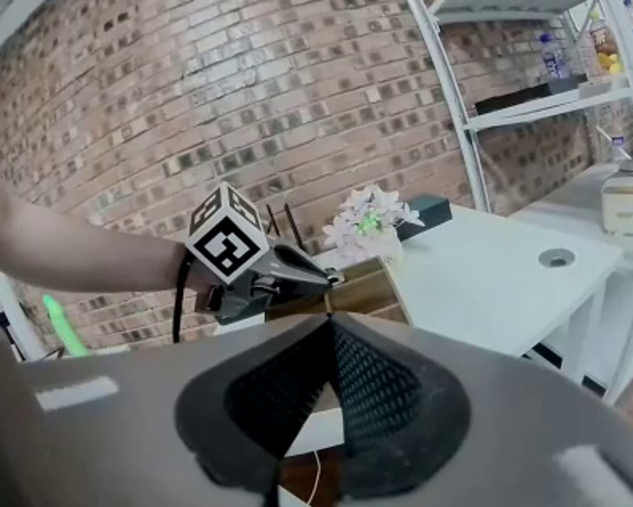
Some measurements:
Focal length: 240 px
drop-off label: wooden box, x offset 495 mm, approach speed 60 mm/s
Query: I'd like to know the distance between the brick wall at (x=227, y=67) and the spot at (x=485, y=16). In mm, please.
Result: approx. 987 mm
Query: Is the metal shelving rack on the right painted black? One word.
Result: No
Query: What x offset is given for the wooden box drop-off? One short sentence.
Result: The x offset is 495 mm.
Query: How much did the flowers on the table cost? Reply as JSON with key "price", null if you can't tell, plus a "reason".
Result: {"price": null, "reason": "can't tell the price from a photo"}
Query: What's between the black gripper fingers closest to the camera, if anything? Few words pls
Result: Nothing, looks empty
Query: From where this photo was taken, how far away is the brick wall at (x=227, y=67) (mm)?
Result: approx. 606 mm
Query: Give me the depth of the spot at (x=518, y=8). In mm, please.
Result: approx. 456 mm
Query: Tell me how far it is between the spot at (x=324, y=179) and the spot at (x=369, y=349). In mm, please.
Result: approx. 709 mm
